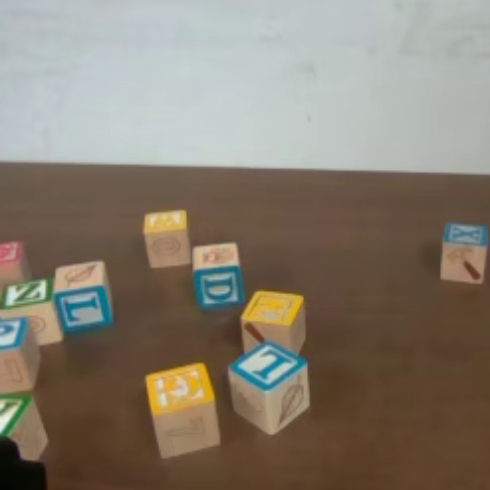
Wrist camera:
the wooden block located at [268, 375] est. width:
4.6 centimetres
depth to the wooden block located at [268, 375]:
32.9 centimetres
